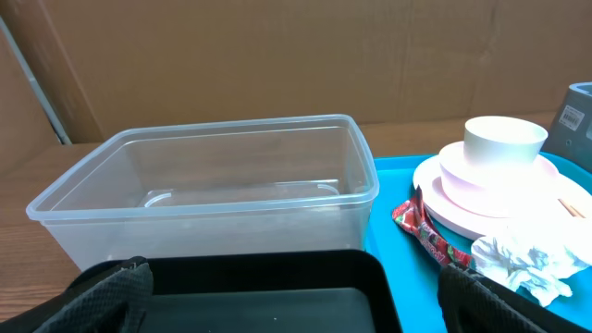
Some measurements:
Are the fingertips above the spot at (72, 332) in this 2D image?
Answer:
yes
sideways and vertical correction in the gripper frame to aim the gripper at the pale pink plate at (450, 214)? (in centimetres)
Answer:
16.6 centimeters to the right, 11.4 centimeters down
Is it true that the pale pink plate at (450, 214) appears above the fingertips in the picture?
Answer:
yes
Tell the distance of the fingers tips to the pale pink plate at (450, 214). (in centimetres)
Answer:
28.1 centimeters
